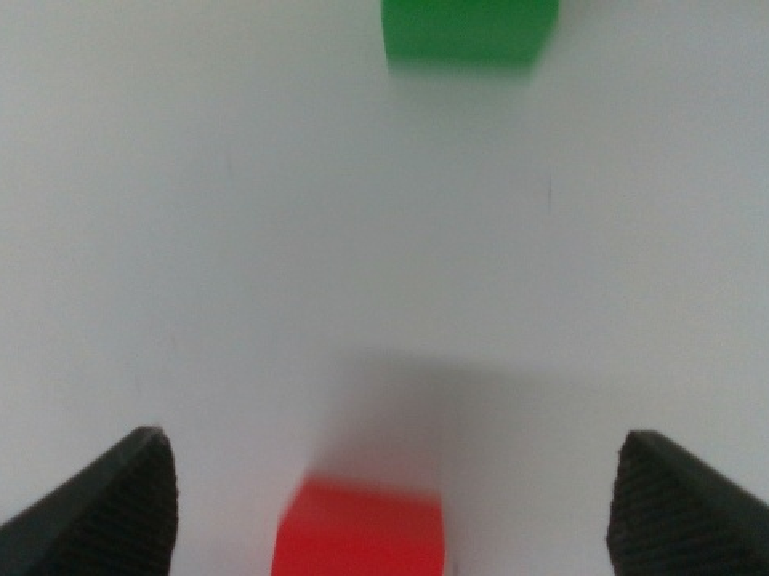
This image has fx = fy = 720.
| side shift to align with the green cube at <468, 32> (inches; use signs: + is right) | 1.1 |
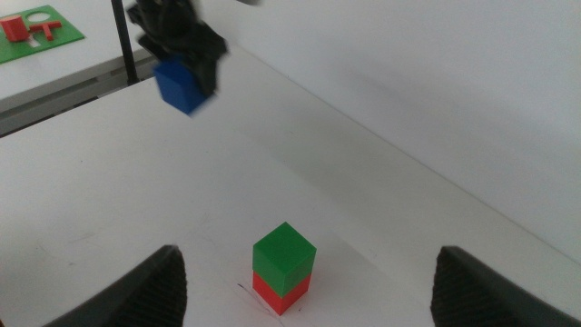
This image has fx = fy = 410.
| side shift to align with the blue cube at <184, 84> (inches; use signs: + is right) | -4.7 |
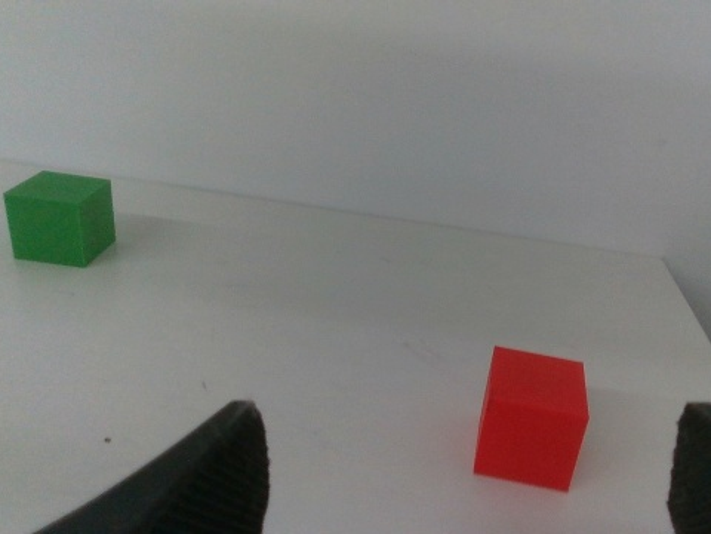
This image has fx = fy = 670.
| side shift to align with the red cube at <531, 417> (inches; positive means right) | 1.6 |
